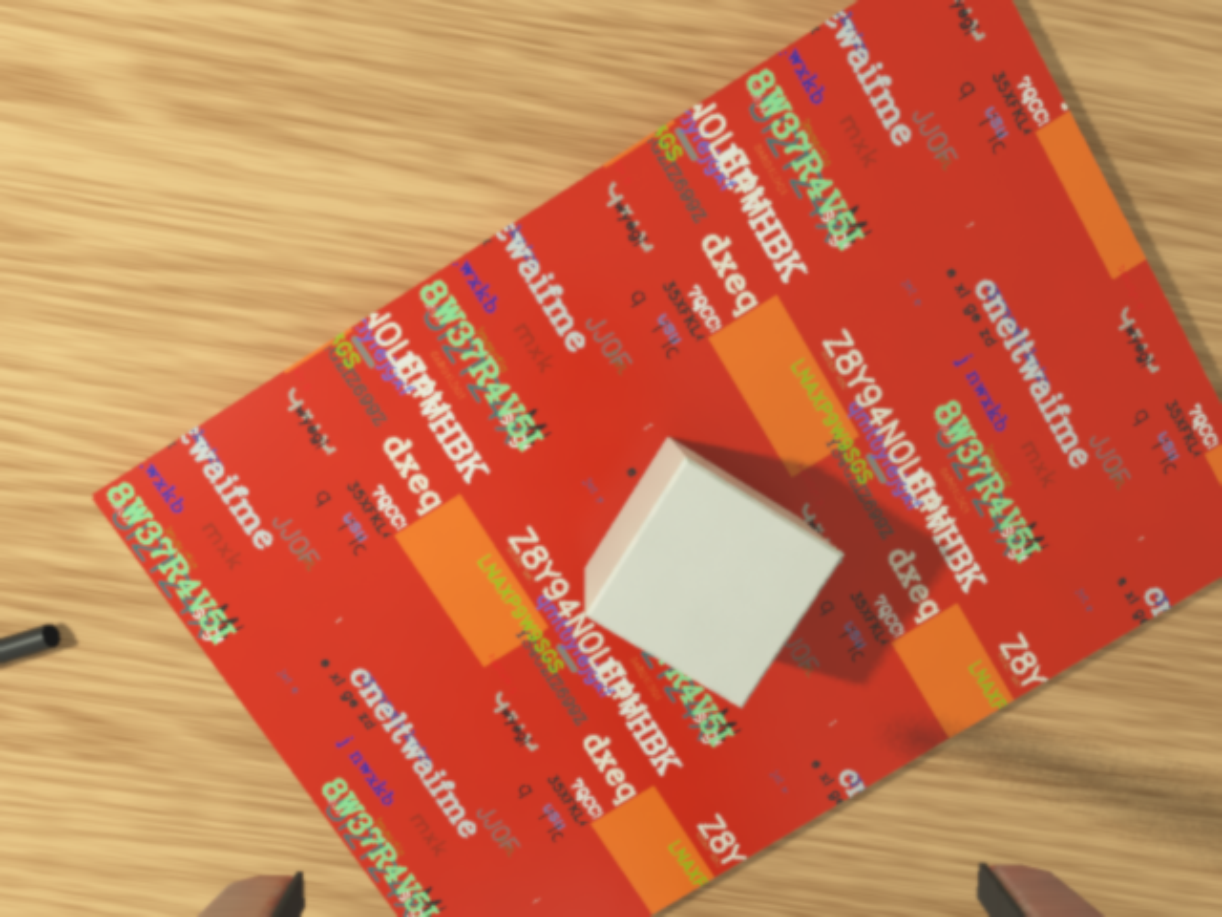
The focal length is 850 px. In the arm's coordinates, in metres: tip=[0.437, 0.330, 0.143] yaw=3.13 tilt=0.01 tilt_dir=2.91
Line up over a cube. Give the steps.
Cube: pixel (705, 574)
Going straight down, the gripper lands at: (613, 595)
Offset right in the picture ≈ 0.018 m
Offset up in the picture ≈ 0.016 m
Picture right, in the arm's axes = (cos(yaw), sin(yaw)) = (cos(3.13), sin(3.13)) = (-1.000, 0.012)
Picture up, in the arm's axes = (-sin(yaw), cos(yaw)) = (-0.012, -1.000)
Move = offset right × picture right + offset up × picture up = 0.018 × (-1.000, 0.012) + 0.016 × (-0.012, -1.000) = (-0.018, -0.016) m
New position = tip + move = (0.437, 0.330) + (-0.018, -0.016) = (0.419, 0.314) m
Length of the move = √((-0.018)² + (-0.016)²) = 0.024 m
Lined up to begin with (within 0.02 m)? 0.024 ≥ 0.02, so no
